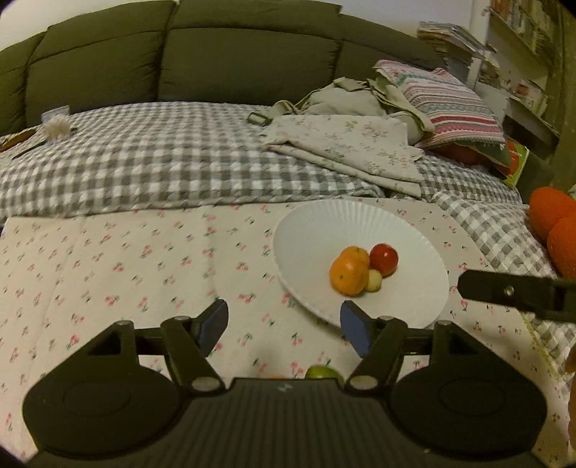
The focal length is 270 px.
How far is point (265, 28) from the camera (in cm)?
67.1
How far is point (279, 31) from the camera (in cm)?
68.3
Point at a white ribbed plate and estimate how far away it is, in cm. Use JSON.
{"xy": [413, 248], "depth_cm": 32.5}
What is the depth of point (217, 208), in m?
0.373
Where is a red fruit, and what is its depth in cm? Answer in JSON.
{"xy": [383, 258], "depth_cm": 29.7}
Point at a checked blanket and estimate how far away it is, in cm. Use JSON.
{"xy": [162, 162], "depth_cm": 36.9}
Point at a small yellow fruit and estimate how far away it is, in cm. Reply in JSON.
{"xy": [373, 280], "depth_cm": 28.3}
